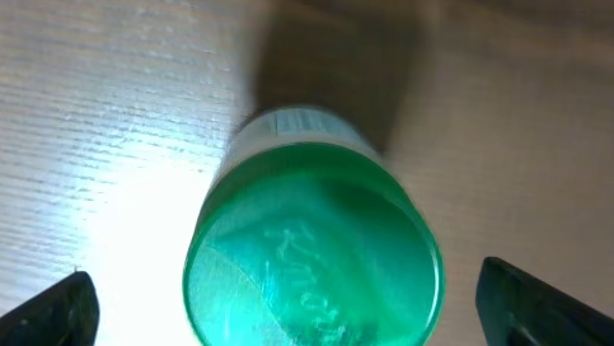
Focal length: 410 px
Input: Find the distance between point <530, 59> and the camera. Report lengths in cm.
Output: About 17.4 cm.
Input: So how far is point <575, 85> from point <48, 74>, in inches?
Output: About 8.7 in.
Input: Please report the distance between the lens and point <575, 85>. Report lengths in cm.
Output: About 17.9 cm.
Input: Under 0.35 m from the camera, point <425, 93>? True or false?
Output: True.
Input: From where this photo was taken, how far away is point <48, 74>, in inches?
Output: About 6.3 in.
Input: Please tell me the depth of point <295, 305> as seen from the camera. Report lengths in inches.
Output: About 3.9 in.
